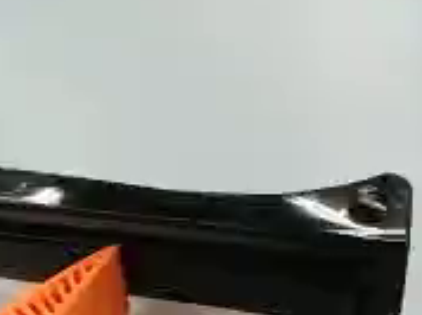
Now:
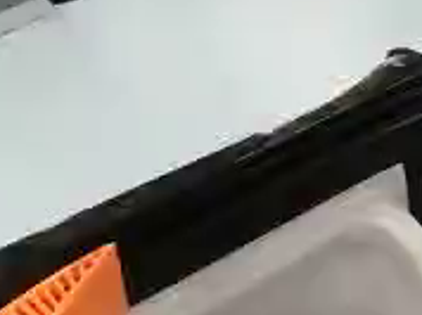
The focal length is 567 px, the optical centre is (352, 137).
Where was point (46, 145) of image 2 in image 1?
[91, 10]
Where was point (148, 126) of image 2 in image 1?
[185, 16]
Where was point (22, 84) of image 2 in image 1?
out of view
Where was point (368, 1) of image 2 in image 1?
out of view
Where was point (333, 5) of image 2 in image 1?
out of view
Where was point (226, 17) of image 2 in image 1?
out of view
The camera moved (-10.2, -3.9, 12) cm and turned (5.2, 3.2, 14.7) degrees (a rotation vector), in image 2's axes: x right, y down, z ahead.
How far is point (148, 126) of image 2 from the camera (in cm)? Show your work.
In image 1: (185, 16)
Lens distortion: small
With the camera's turn undone = (185, 16) rotated by (-5.2, -3.2, -14.7) degrees = (133, 117)
Shift in x = 133 - 148 = -15 px
Pixels from centre = 133 - 352 = -219 px
Depth = (focal length * move right - pixels from centre * move ahead) / shift = (567 * (-10.2) - (-219) * 12) / (-15) = (-5783.4 - (-2628)) / (-15) = -3155.4 / (-15) = 210.4 cm
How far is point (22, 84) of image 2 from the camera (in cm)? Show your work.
In image 1: out of view, so can't triangulate
Depth by eye ~ 273.0 cm
